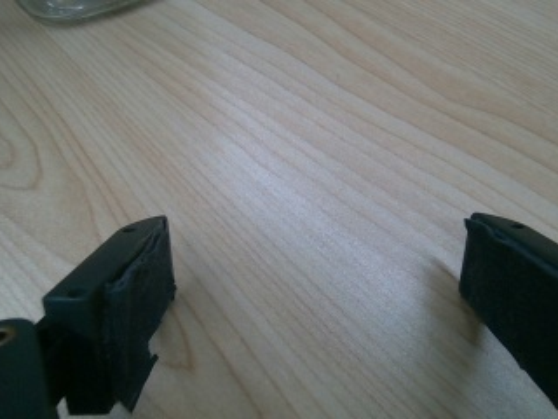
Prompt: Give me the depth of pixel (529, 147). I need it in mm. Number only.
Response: 127

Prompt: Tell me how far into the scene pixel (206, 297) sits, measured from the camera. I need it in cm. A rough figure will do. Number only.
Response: 10

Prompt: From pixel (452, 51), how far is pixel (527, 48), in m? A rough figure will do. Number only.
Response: 0.03

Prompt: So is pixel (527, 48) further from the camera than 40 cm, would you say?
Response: No

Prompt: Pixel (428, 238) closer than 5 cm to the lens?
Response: No

